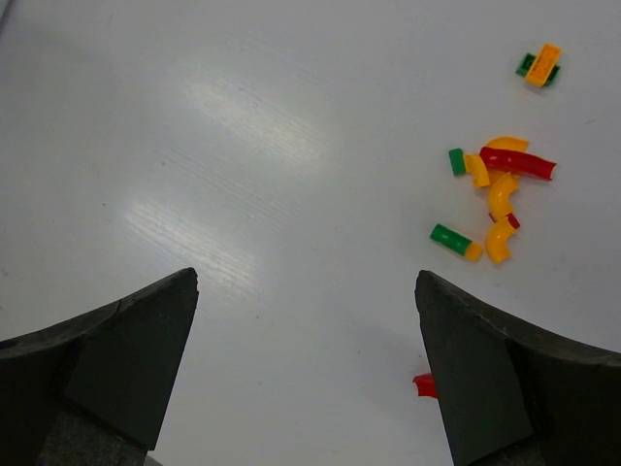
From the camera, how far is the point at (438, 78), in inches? Roughly 13.9 in.
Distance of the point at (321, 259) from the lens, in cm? Roughly 37.3 cm.
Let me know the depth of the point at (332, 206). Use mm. Roughly 370 mm.
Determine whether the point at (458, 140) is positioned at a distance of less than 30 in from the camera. Yes.
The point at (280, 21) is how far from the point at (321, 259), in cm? Roughly 23.6 cm.
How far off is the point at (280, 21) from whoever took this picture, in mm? Roughly 371 mm.
